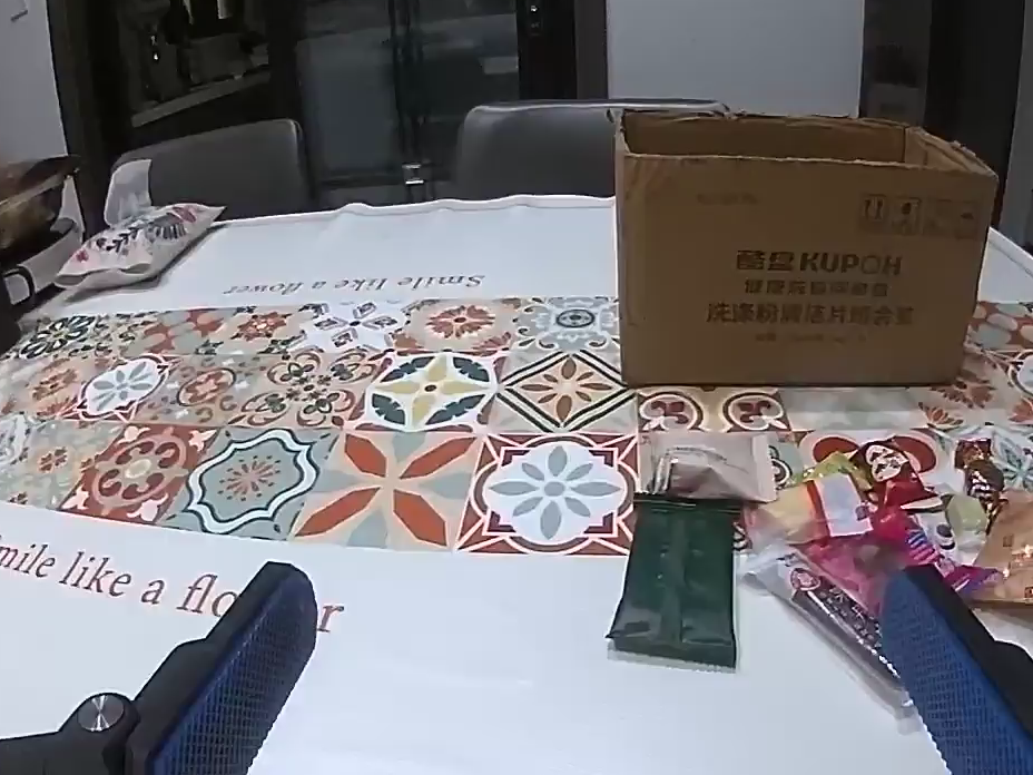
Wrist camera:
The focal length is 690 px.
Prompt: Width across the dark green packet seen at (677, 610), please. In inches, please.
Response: 1.9

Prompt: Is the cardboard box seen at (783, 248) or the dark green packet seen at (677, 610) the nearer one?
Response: dark green packet

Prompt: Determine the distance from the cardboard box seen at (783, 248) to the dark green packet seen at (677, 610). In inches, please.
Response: 8.4

